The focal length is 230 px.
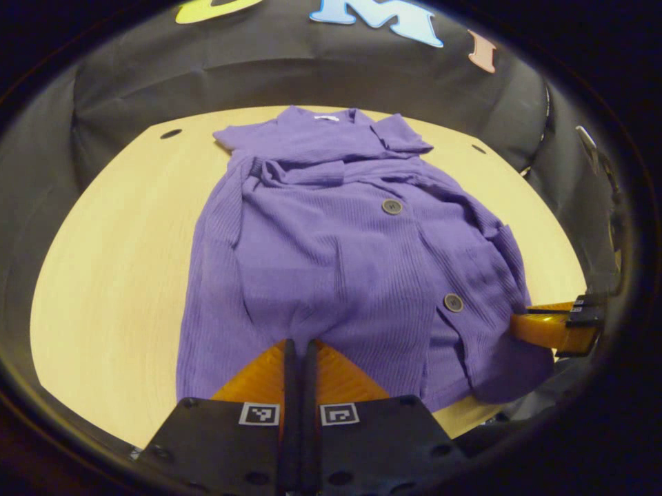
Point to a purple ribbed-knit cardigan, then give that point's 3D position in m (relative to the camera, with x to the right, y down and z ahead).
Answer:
(342,255), at (0.010, 0.008, 0.186)

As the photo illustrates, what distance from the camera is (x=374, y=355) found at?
140mm

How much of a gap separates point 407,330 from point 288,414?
11.4cm

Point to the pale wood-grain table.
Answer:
(114,275)

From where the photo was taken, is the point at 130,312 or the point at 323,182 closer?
the point at 130,312

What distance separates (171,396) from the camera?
0.096 m

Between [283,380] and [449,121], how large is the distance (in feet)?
2.979

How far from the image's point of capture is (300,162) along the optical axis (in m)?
0.245

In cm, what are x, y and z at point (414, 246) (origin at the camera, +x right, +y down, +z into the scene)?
(8.2, -0.1, 20.5)

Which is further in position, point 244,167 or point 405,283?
point 244,167

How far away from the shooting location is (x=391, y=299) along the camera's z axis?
0.166 meters

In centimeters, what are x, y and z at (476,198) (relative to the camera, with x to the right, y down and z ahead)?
(26.4, -9.9, 31.6)

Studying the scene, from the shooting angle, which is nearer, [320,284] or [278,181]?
[320,284]

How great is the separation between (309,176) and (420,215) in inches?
5.48

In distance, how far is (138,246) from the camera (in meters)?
0.170

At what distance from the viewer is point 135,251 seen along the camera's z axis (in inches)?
6.53

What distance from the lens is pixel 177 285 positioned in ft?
0.517

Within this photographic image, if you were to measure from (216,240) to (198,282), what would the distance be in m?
0.046

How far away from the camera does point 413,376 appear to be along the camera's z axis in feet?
0.419
